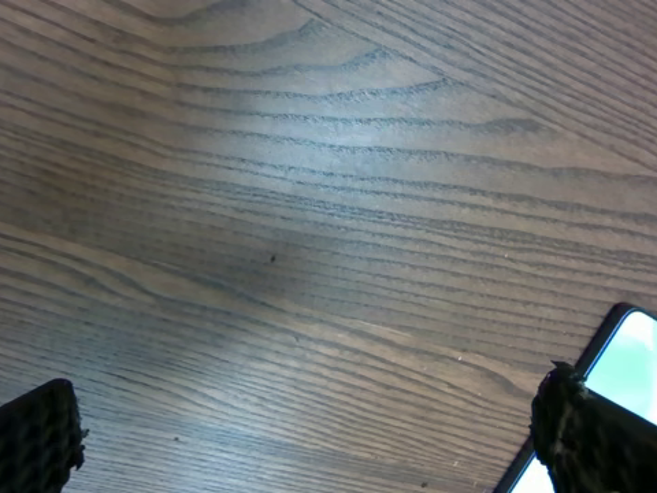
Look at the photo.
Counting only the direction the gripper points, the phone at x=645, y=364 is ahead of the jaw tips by 11.7 cm.
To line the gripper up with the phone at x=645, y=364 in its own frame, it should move 19.2 cm right and 9.1 cm down.
